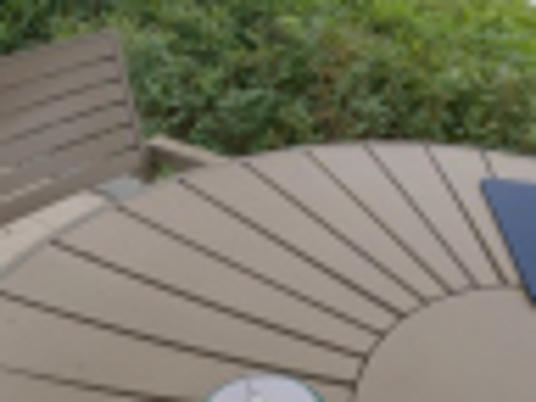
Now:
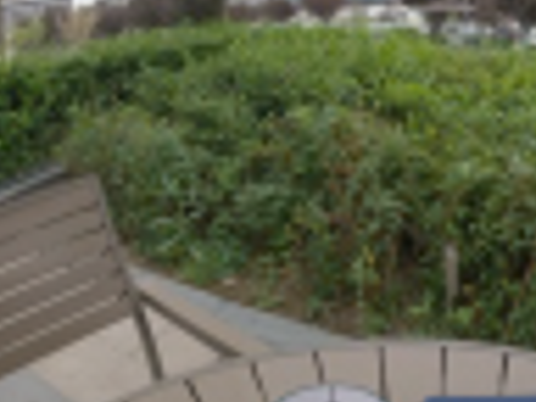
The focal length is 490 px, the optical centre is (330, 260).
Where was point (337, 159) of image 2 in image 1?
[326, 64]
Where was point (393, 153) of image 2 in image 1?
[381, 60]
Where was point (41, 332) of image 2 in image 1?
[45, 181]
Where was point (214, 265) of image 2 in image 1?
hidden
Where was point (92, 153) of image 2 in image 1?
hidden
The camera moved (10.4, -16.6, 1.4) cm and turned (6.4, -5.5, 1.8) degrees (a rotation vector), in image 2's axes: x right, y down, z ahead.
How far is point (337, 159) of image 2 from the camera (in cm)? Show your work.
Match in image 1: (326, 64)
Lens distortion: too large to triangulate
Depth by eye ≈ 185.2 cm
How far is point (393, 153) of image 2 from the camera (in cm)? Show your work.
Match in image 1: (381, 60)
Lens distortion: too large to triangulate
Depth by eye ≈ 174.4 cm
